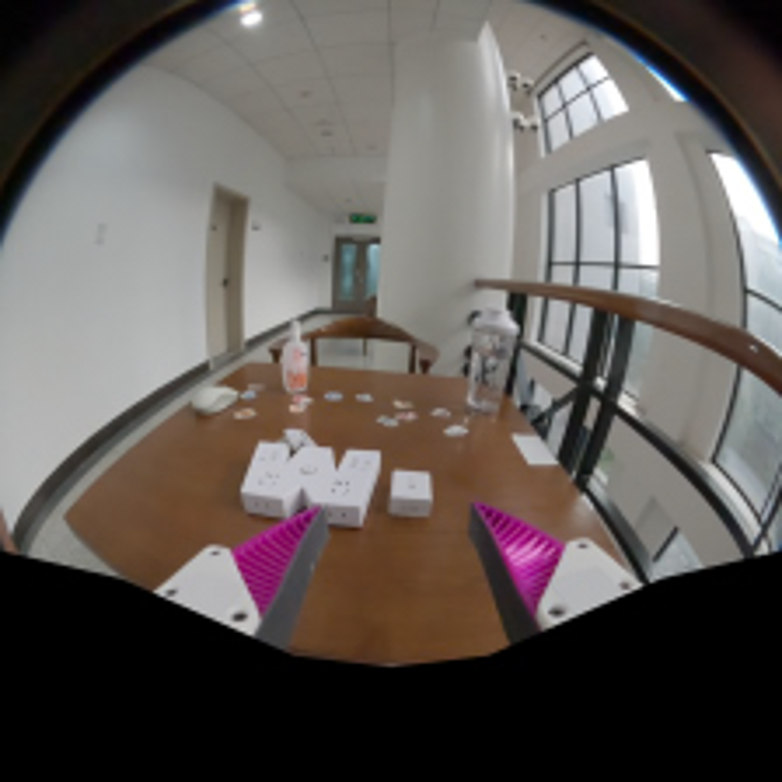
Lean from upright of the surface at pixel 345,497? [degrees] 87
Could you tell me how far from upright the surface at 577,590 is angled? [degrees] 70
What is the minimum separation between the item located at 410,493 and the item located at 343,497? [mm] 14
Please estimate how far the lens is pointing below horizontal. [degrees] 21
